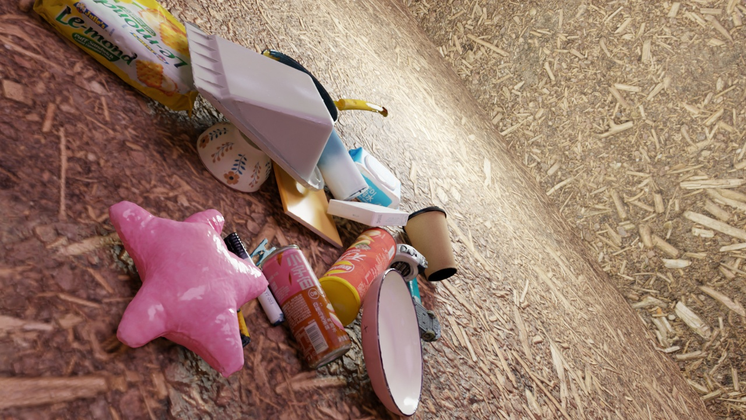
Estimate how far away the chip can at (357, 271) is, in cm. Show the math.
Opposite edges: (393, 238), (332, 305)
True size parallel to the image plane ≈ 13.4 cm
Apparent size = √((393 - 332)² + (305 - 238)²) = 91 px
Focal length ≈ 530 px
Distance = focal length · true size / apparent size = 530 · 13.4 / 91 = 78.0 cm
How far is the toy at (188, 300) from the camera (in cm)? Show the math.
Opposite edges: (216, 209), (216, 370)
True size parallel to the image plane ≈ 16.4 cm
Apparent size = 370 - 209 = 161 px
Distance = focal length · true size / apparent size = 530 · 16.4 / 161 = 54.0 cm
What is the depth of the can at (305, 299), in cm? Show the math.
Opposite edges: (277, 248), (333, 360)
True size parallel to the image plane ≈ 15.4 cm
Apparent size = √((333 - 277)² + (360 - 248)²) = 125 px
Distance = focal length · true size / apparent size = 530 · 15.4 / 125 = 65.3 cm
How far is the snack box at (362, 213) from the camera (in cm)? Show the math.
Opposite edges: (327, 207), (406, 222)
True size parallel to the image plane ≈ 13.9 cm
Apparent size = √((406 - 327)² + (222 - 207)²) = 80 px
Distance = focal length · true size / apparent size = 530 · 13.9 / 80 = 92.1 cm
